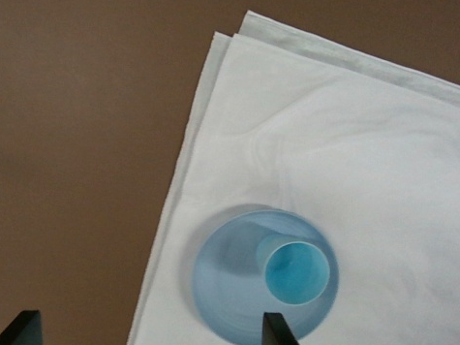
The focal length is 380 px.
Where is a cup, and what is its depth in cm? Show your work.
Location: (296, 274)
Edge pixels: (264, 279), (324, 253)
Size in the image = sqrt((324 - 264)**2 + (279 - 253)**2) = 65 px
True size ~ 8.7 cm
Distance from the camera = focal length * true size / size in the image = 380 * 8.7 / 65 = 50.9 cm
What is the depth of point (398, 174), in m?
0.499
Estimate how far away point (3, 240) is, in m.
0.518
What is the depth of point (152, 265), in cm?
52.0
